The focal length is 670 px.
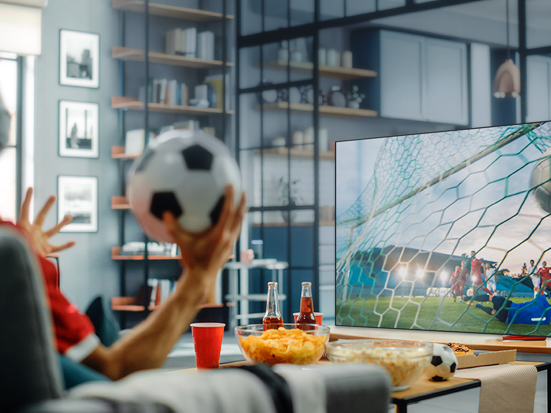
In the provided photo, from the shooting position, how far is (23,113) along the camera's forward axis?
6.12 metres

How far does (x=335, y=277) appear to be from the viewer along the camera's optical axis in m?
3.02

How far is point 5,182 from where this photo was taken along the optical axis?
6010 millimetres

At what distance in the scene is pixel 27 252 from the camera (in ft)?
2.57

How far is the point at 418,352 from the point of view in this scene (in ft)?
4.90

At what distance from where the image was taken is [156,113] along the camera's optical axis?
21.8ft

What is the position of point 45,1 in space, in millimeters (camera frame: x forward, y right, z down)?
(6105, -2085, -1861)

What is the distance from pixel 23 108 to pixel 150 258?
1.78 meters

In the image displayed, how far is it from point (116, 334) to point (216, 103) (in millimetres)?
5349

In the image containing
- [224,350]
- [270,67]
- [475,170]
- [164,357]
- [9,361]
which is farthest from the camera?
[270,67]

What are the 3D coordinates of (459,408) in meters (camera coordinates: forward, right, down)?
(3.64, 1.01, 1.11)

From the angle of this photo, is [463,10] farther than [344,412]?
Yes

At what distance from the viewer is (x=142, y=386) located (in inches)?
33.8

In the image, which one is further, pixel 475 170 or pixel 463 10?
pixel 463 10

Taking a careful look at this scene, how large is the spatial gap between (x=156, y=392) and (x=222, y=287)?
5750mm

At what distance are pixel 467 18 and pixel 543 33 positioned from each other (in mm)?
1445

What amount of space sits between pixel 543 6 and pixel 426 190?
4013 mm

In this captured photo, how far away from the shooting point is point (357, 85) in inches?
277

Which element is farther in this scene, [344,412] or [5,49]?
[5,49]

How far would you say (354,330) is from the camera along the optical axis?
2.85 meters

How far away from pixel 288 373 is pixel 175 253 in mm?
5403

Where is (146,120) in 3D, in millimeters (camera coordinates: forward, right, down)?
(6157, -1186, -792)

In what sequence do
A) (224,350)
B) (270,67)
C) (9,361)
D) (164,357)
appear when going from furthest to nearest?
(270,67), (224,350), (164,357), (9,361)
